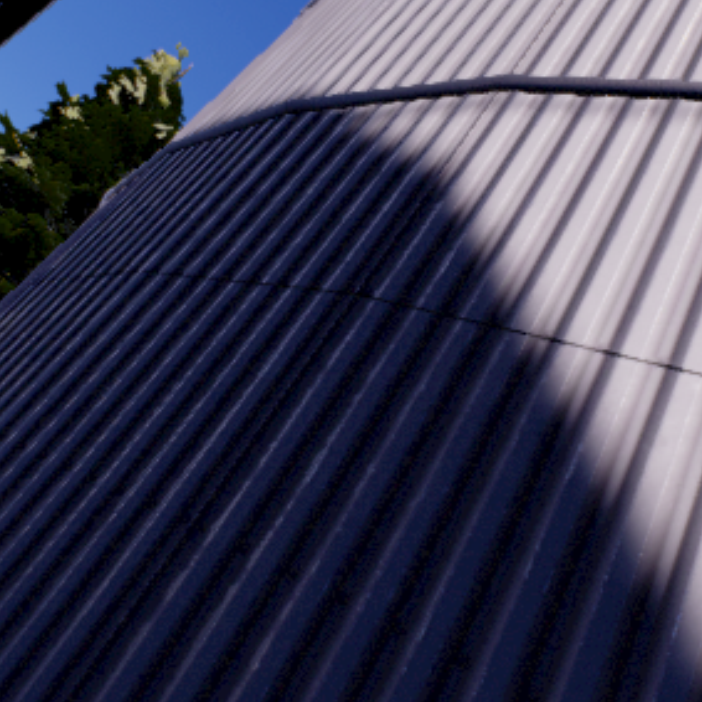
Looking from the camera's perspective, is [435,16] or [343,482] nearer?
[343,482]

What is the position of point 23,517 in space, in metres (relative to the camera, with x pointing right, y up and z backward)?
(-1.16, -0.56, -3.06)

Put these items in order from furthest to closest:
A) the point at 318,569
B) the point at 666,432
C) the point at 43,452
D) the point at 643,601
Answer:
the point at 43,452 > the point at 318,569 > the point at 666,432 > the point at 643,601

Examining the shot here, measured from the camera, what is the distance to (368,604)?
223 centimetres

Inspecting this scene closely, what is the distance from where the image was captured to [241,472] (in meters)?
2.66

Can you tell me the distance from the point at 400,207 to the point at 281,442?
3.73 feet

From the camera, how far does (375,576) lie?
227 cm

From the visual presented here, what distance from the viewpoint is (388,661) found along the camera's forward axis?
6.96ft

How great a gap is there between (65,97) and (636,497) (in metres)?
18.7

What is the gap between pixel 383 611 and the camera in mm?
2202

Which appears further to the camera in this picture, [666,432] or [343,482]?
[343,482]

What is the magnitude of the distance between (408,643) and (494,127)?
214 centimetres

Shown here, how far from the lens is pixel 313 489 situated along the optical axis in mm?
2514

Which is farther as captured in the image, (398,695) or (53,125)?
(53,125)

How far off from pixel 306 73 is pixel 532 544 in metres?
3.74

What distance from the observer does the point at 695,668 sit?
1.85 m

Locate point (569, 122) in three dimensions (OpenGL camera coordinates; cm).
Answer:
(92, 97, -319)

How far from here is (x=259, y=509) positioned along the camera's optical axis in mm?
2543

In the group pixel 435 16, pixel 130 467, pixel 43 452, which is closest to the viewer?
pixel 130 467

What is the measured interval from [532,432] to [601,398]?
0.23 metres

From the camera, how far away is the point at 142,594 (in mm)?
2509

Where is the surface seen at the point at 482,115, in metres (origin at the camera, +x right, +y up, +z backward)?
(0.60, 1.07, -3.44)

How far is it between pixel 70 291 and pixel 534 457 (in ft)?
10.0
